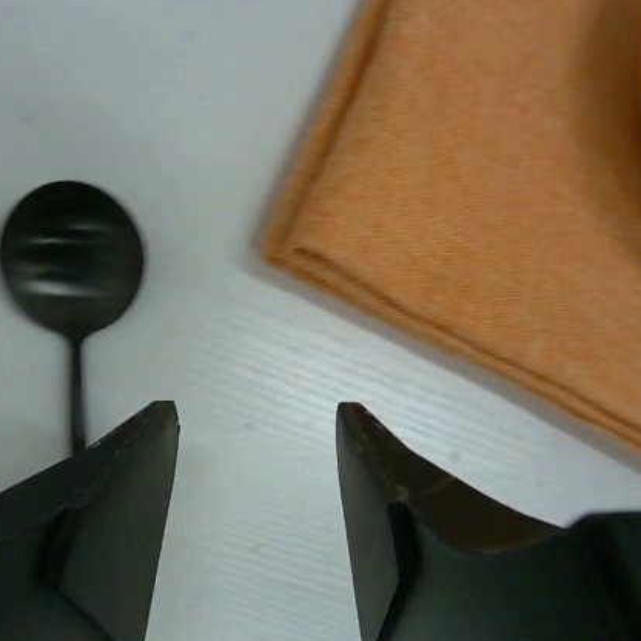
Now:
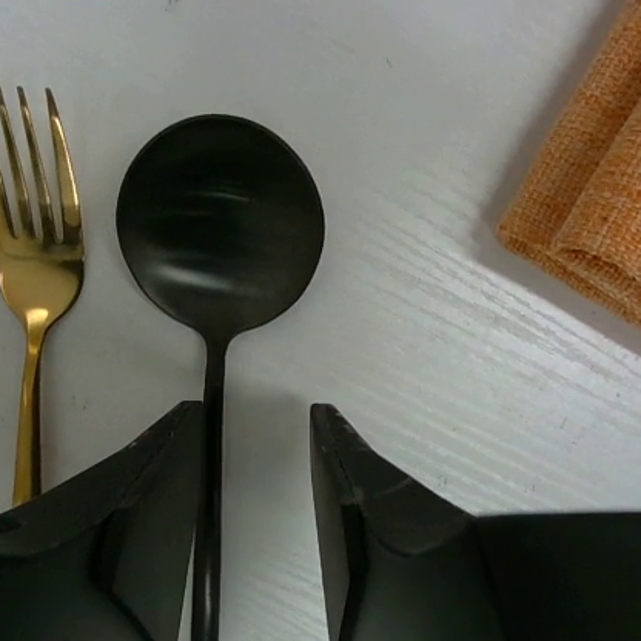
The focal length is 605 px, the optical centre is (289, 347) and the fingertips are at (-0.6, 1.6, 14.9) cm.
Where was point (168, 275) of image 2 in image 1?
[38, 287]
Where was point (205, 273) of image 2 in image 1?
[66, 284]
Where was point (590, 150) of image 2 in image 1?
[302, 197]
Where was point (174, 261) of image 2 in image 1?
[43, 277]
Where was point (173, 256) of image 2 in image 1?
[41, 273]
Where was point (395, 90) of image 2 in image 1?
[182, 172]
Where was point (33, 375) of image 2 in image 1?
out of view
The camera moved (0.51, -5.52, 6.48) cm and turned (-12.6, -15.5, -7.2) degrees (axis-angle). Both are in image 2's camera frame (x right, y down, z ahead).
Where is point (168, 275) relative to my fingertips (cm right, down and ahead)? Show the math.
In image 1: (38, 287)
Lens distortion: small
With the camera's turn undone = (38, 287) rotated by (12.6, 15.5, 7.2) degrees = (224, 135)
Parallax in y = 135 - 275 = -140 px
Pixels from centre = 135 - 347 = -212 px
Depth = (focal length * move down - pixels from centre * move ahead) / parallax = (605 * (-5.52) - (-212) * 6.48) / (-140) = (-3339.6 - (-1373.76)) / (-140) = -1965.84 / (-140) = 14.0 cm
Right of the camera = (x - centre x) * depth / focal length = (168 - 289) * 14.0 / 605 = -2.8 cm
Down from the camera = (y - centre y) * depth / focal length = (275 - 347) * 14.0 / 605 = -1.7 cm
Offset = (right, down, depth) - fingertips = (-2.8, -1.7, 14.0) - (-0.6, 1.6, 14.9) = (-2.2, -3.3, -0.9) cm
Between the fingers? no
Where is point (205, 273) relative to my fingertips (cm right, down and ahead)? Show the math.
In image 1: (66, 284)
Lens distortion: small
With the camera's turn undone = (66, 284) rotated by (12.6, 15.5, 7.2) degrees = (250, 134)
Parallax in y = 134 - 273 = -139 px
Pixels from centre = 134 - 347 = -213 px
Depth = (focal length * move down - pixels from centre * move ahead) / parallax = (605 * (-5.52) - (-213) * 6.48) / (-139) = (-3339.6 - (-1380.24)) / (-139) = -1959.36 / (-139) = 14.1 cm
Right of the camera = (x - centre x) * depth / focal length = (205 - 289) * 14.1 / 605 = -2.0 cm
Down from the camera = (y - centre y) * depth / focal length = (273 - 347) * 14.1 / 605 = -1.7 cm
Offset = (right, down, depth) - fingertips = (-2.0, -1.7, 14.1) - (-0.6, 1.6, 14.9) = (-1.4, -3.3, -0.8) cm
Between the fingers? no
